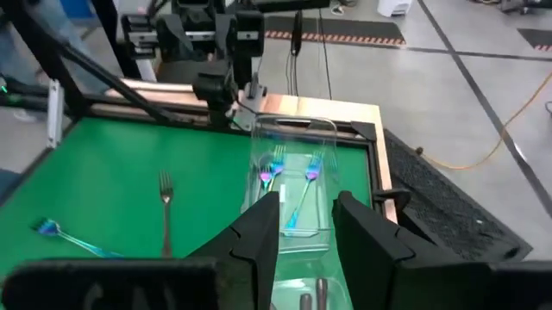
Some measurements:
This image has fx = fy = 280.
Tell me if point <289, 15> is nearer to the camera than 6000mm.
yes
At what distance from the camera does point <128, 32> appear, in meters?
roughly 0.352m
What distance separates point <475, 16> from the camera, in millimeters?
roughly 3237mm
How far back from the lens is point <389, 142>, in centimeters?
roughly 102.8cm
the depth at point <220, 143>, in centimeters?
roughly 66.2cm
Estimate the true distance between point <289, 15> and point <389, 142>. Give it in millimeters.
roughly 2574mm
